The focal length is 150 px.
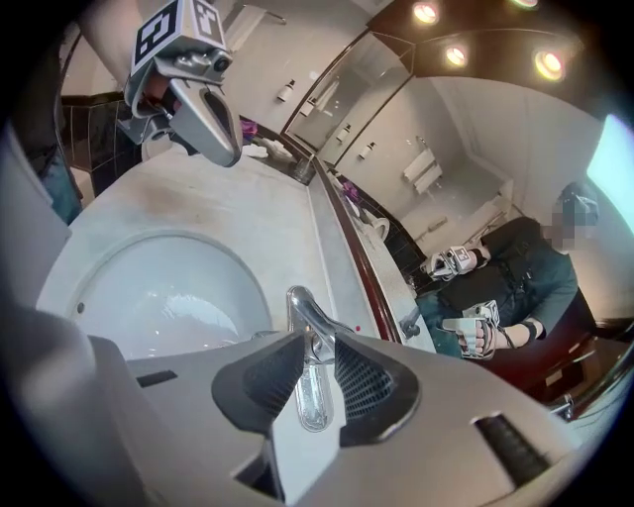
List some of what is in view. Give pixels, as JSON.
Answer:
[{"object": "faucet lever", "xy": [311, 402]}]

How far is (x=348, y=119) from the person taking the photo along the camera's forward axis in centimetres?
95.1

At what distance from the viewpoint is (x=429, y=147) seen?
107.5 cm

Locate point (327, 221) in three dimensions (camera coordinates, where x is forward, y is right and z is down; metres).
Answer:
(0.491, 0.030, -0.117)

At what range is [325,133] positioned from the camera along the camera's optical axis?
1.039m

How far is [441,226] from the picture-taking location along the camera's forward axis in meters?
1.325

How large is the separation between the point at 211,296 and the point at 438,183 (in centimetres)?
215.3

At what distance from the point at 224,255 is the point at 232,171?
380mm

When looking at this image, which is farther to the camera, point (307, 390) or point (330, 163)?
point (330, 163)

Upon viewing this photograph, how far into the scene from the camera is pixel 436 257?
45.6 centimetres

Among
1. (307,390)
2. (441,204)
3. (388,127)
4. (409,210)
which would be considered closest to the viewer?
(307,390)

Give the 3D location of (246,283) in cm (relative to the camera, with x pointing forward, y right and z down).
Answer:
(26.3, -13.6, 5.1)

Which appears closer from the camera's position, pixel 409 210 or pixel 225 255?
pixel 225 255

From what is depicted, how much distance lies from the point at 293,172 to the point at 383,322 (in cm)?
85.7

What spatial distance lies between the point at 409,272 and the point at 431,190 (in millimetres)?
1043

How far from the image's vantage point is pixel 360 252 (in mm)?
334

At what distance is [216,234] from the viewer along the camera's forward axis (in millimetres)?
282

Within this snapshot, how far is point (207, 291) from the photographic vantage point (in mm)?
212
